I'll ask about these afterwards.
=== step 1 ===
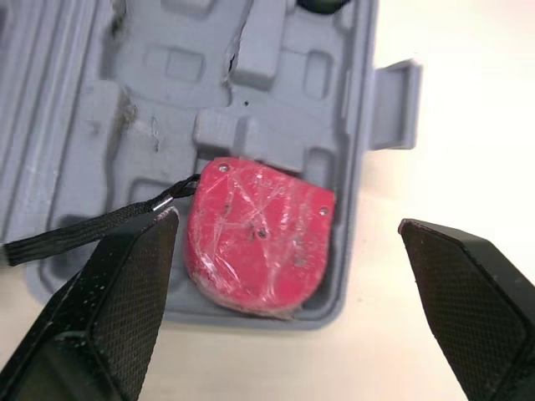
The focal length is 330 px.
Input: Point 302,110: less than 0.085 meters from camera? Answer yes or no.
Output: No.
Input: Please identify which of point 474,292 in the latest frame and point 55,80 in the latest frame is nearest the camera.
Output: Should be point 474,292 in the latest frame.
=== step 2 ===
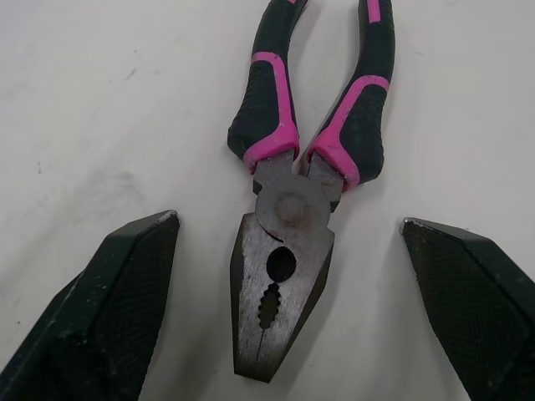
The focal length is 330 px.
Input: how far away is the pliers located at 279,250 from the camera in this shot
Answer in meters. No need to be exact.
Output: About 0.08 meters from the camera.
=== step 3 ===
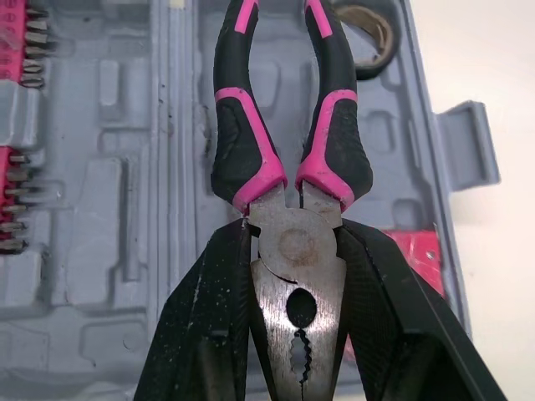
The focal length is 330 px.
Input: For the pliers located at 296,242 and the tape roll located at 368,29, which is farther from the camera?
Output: The tape roll is more distant.
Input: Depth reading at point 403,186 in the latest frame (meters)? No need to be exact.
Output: 0.16 meters from the camera.
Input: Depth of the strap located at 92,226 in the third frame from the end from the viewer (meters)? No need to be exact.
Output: 0.12 meters, roughly.
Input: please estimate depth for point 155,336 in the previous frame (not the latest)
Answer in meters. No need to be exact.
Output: Somewhere near 0.08 meters.
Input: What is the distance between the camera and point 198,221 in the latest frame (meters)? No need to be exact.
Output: About 0.15 meters.
